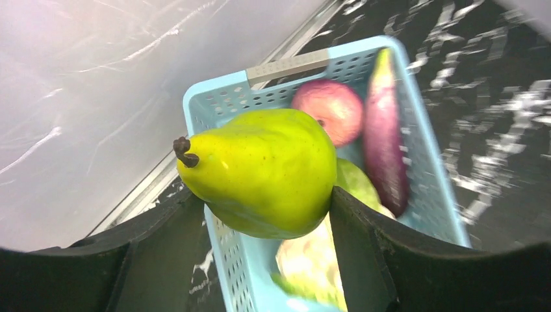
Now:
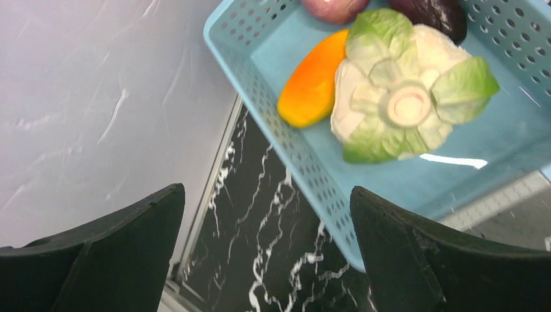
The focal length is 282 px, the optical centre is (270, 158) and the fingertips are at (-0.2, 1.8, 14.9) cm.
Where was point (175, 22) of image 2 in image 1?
[156, 71]
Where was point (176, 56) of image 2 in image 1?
[140, 102]
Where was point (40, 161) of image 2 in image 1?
out of view
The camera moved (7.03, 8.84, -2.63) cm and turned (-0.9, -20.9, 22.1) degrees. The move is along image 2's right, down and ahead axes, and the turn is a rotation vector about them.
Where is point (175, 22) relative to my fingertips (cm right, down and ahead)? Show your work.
In image 1: (156, 71)
Lens distortion: small
With the camera's turn undone = (156, 71) rotated by (0.9, 20.9, -22.1) degrees = (240, 101)
Parallax in y = 101 - 22 = 79 px
Pixels from centre = 101 - 158 = -57 px
Depth = (focal length * move down - pixels from centre * move ahead) / parallax = (282 * 8.84 - (-57) * (-2.63)) / 79 = (2492.88 - 149.91) / 79 = 2342.97 / 79 = 29.7 cm
Right of the camera: about -10.1 cm
Down from the camera: about -14.5 cm
From the fingertips = (right, down, depth) - fingertips = (-10.1, -14.5, 29.7) - (-0.2, 1.8, 14.9) = (-9.9, -16.3, 14.8) cm
Would the fingertips close on that exact spot? no
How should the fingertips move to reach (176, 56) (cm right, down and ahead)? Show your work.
In image 1: (140, 102)
Lens distortion: small
With the camera's turn undone = (140, 102) rotated by (0.9, 20.9, -22.1) degrees = (238, 133)
Parallax in y = 133 - 56 = 77 px
Pixels from centre = 133 - 158 = -25 px
Depth = (focal length * move down - pixels from centre * move ahead) / parallax = (282 * 8.84 - (-25) * (-2.63)) / 77 = (2492.88 - 65.75) / 77 = 2427.13 / 77 = 31.5 cm
Right of the camera = (x - centre x) * depth / focal length = (176 - 270) * 31.5 / 282 = -10.5 cm
Down from the camera = (y - centre y) * depth / focal length = (56 - 158) * 31.5 / 282 = -11.4 cm
From the fingertips = (right, down, depth) - fingertips = (-10.5, -11.4, 31.5) - (-0.2, 1.8, 14.9) = (-10.3, -13.2, 16.6) cm
Would the fingertips close on that exact spot? no
